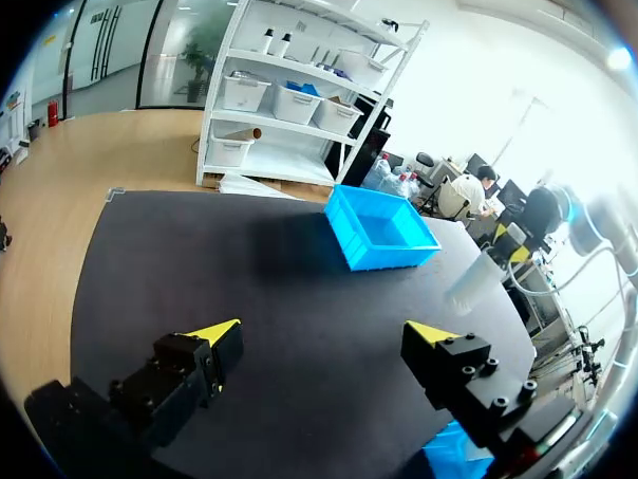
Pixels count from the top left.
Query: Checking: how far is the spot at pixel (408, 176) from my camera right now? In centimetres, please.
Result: 180.8 cm
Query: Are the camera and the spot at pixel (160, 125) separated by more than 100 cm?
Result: yes
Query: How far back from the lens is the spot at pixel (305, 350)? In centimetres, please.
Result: 26.6 cm
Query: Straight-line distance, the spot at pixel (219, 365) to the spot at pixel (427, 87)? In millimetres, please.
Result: 2486 mm
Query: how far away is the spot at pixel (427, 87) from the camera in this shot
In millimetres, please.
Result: 1641 mm
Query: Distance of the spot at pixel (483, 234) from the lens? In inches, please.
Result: 68.9 in
